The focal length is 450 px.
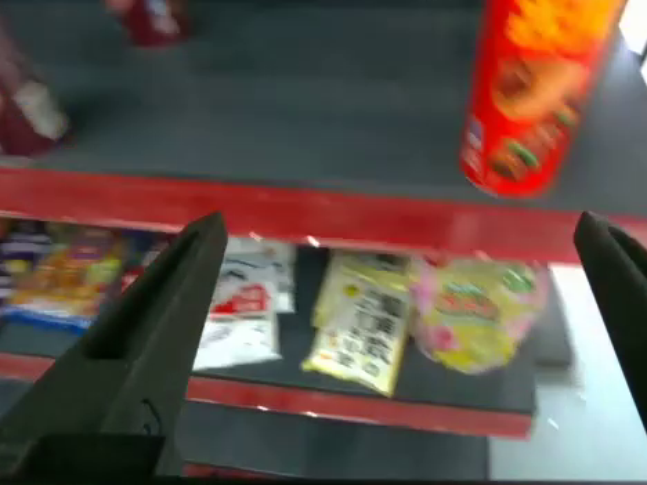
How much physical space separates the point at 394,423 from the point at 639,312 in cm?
63.4

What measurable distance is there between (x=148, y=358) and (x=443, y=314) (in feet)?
1.834

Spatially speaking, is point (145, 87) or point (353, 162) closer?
point (353, 162)

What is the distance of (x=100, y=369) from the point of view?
0.078 meters

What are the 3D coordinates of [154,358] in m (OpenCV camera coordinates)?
(-0.031, 0.021, 0.086)

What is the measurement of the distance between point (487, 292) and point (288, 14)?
0.402 m

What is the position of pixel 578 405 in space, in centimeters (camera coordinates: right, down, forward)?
(67.4, 43.3, 113.4)

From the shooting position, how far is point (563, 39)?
0.205m

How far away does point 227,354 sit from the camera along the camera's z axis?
0.696 m

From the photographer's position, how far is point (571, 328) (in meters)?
1.252

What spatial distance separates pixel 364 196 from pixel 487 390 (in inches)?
18.59

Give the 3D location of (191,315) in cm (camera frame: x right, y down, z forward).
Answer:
(-2.9, 1.6, 10.3)

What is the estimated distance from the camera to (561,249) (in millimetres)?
297

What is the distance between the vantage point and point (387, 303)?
718mm

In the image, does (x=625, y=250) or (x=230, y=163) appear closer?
(x=625, y=250)

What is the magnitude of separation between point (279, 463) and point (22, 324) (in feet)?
1.891

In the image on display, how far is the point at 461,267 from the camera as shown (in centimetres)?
56.1

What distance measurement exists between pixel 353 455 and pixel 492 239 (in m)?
0.836

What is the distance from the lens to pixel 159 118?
39.4 cm

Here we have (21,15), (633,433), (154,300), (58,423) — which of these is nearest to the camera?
(58,423)

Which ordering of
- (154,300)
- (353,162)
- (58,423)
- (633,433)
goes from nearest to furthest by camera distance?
(58,423)
(154,300)
(353,162)
(633,433)

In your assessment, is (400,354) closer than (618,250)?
No

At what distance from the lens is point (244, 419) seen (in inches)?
41.49
